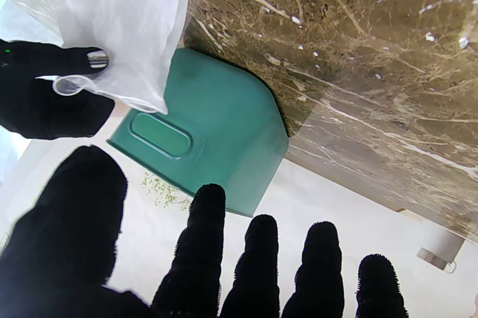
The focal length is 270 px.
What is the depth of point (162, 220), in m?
0.746
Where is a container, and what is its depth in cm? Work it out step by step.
Location: (208, 133)
Opposite edges: (174, 186), (247, 71)
Size in pixels = sqrt((247 - 174)^2 + (186 - 71)^2) = 136 px
Physical size: about 14.4 cm
Distance = focal length * physical size / size in pixels = 270 * 14.4 / 136 = 28.6 cm
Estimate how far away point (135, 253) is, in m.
0.754
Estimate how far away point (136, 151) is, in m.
0.286
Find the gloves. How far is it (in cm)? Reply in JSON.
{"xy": [44, 60], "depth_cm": 21.0}
